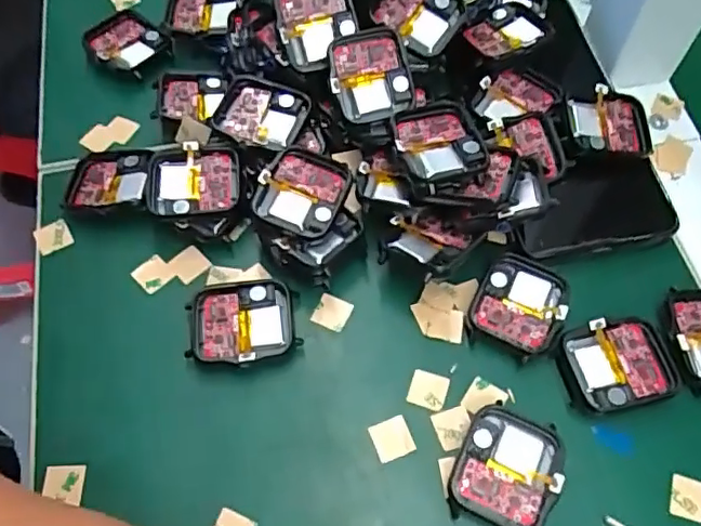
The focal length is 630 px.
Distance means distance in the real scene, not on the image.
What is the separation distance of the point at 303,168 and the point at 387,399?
110 mm

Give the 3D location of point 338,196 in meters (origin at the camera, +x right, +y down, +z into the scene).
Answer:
(-0.006, -0.030, 0.282)

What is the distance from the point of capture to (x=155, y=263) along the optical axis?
0.961 feet

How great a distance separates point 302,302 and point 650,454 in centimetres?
15.7

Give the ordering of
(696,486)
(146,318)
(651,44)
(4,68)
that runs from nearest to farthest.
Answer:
(696,486)
(146,318)
(651,44)
(4,68)

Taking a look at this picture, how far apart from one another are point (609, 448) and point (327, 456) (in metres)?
0.113

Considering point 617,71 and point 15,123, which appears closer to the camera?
point 617,71

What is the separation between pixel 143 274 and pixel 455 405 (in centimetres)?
15.3

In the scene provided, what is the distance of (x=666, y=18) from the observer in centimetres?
30.4

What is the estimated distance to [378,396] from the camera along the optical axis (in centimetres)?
26.5

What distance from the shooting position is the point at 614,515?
0.239 meters

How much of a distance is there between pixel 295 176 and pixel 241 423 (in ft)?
0.363

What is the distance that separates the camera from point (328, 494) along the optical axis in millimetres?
244

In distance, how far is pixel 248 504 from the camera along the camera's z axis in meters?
0.243

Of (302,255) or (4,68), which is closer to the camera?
(302,255)

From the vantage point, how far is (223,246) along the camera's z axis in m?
0.295

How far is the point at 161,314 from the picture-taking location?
28.3cm

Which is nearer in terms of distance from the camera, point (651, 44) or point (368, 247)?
point (368, 247)

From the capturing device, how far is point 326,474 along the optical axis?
248 mm

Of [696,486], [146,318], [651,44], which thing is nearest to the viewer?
[696,486]

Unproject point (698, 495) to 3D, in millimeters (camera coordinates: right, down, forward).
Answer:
(135, 90, 243)

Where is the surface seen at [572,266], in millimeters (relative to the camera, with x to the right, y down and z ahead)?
(105, 2, 294)
